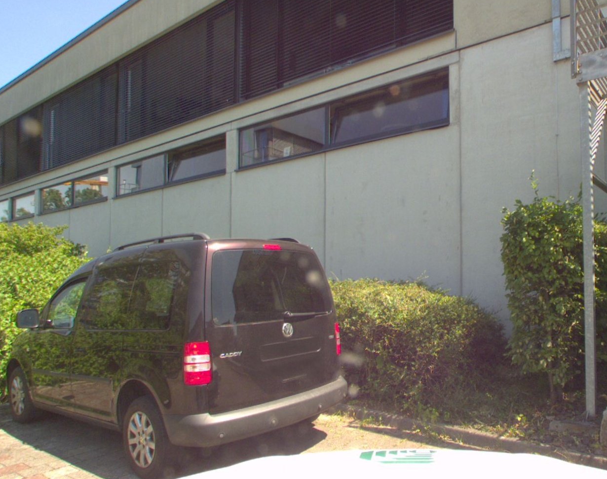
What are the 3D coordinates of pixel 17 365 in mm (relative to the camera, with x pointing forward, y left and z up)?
(6081, 3155, -1439)

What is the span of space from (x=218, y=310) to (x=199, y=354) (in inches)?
13.7

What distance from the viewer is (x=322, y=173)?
9.45m

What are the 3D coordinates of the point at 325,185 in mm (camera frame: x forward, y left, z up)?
(9336, -509, 1019)

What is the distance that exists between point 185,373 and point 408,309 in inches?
95.5

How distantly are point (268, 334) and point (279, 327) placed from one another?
11 cm

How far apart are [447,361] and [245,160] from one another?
7.96 meters

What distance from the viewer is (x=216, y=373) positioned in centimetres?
366

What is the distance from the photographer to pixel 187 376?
3478 mm

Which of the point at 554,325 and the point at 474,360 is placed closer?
the point at 554,325

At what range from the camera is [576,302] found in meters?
4.47

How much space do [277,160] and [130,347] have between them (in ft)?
22.2

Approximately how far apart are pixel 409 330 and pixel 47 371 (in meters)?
3.63

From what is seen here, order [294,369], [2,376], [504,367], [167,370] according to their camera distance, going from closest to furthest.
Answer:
[167,370], [294,369], [504,367], [2,376]

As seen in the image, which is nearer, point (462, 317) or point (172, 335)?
point (172, 335)

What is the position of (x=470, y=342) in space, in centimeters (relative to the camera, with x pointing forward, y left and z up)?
(555, -207, -125)

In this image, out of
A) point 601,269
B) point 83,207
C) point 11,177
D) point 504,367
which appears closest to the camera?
point 601,269

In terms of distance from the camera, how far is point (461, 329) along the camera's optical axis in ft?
16.2

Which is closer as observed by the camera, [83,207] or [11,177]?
[83,207]

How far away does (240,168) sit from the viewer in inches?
447

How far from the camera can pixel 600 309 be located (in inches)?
176

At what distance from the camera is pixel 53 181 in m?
18.8

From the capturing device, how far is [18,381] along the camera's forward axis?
6.11m
